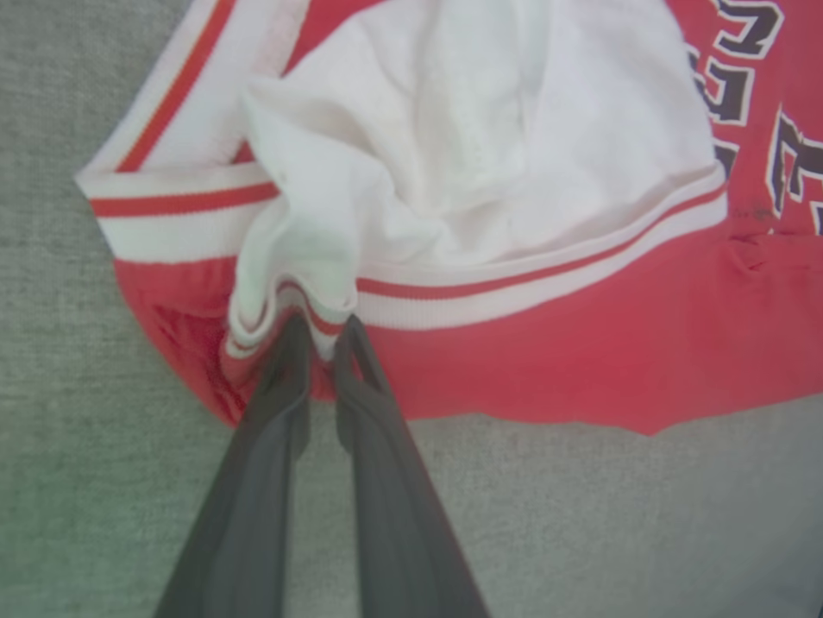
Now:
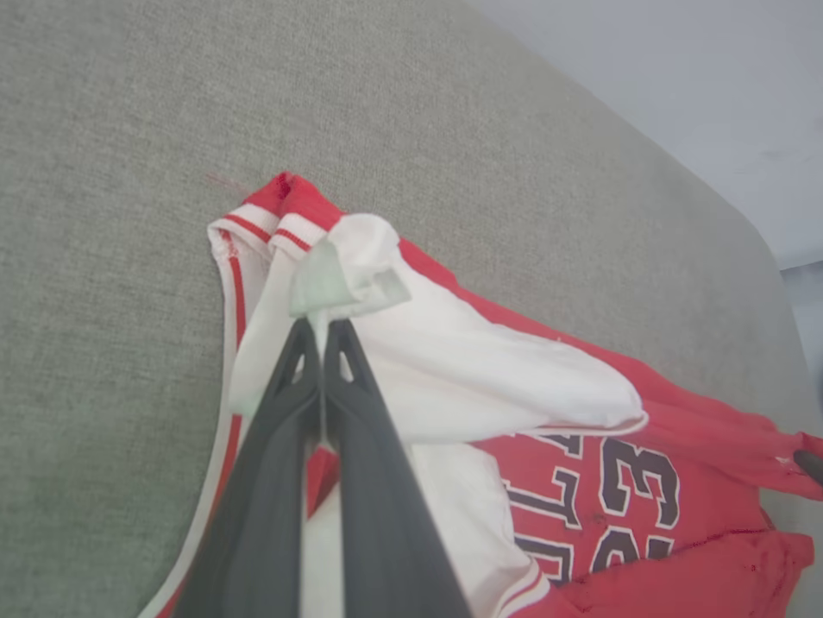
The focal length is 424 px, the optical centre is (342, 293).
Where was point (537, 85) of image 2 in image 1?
out of view
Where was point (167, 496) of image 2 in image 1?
[97, 553]
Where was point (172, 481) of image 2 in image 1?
[100, 532]
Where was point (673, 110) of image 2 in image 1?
out of view
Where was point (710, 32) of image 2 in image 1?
out of view
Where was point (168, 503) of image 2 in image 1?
[101, 561]
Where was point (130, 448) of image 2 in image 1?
[18, 501]
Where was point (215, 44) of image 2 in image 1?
out of view
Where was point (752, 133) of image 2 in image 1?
out of view
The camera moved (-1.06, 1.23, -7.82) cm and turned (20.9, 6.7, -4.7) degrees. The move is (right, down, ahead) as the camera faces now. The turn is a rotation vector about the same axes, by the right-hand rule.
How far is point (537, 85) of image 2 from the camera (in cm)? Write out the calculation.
Same point in image 1: out of view, so can't triangulate
Depth by eye ≈ 32.1 cm
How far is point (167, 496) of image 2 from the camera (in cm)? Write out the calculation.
Same point in image 1: (97, 553)
Lens distortion: too large to triangulate
Depth by eye ≈ 13.5 cm
